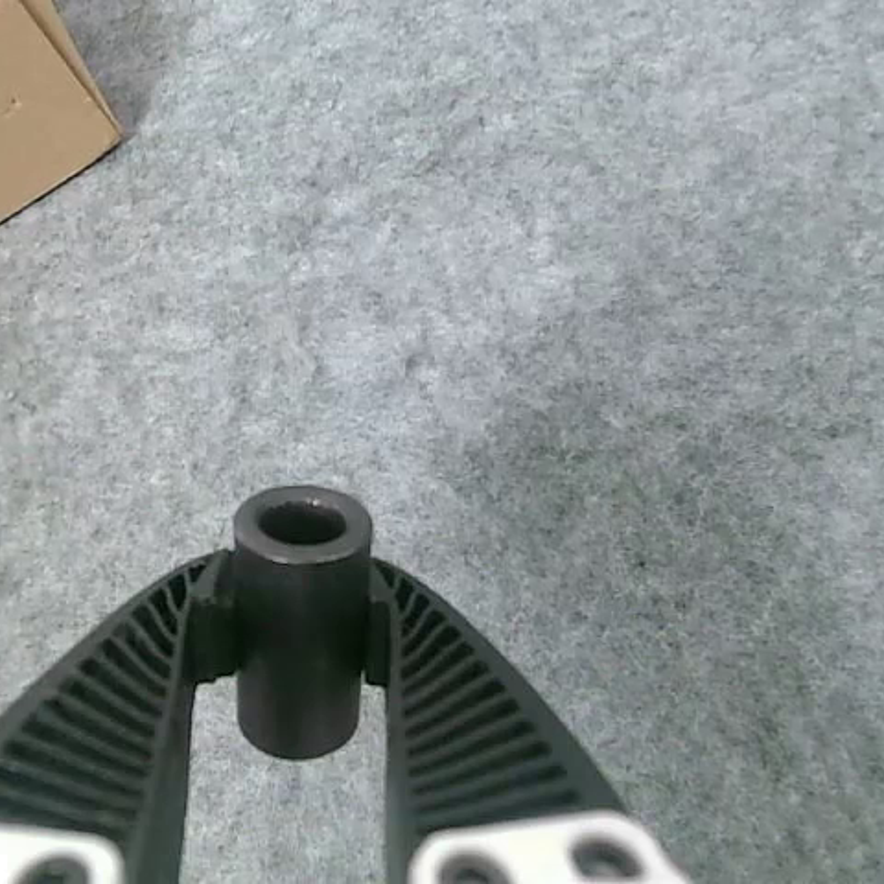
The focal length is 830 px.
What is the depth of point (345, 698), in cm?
12.6
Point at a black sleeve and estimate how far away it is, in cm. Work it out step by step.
Location: (295, 674)
Edges: (288, 759), (302, 487)
Size in pixels = sqrt((302 - 288)^2 + (759 - 487)^2) = 272 px
True size ≈ 4.2 cm
Distance from the camera = focal length * true size / size in pixels = 830 * 4.2 / 272 = 12.8 cm
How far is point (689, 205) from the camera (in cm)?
23.0
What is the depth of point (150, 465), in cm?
25.0
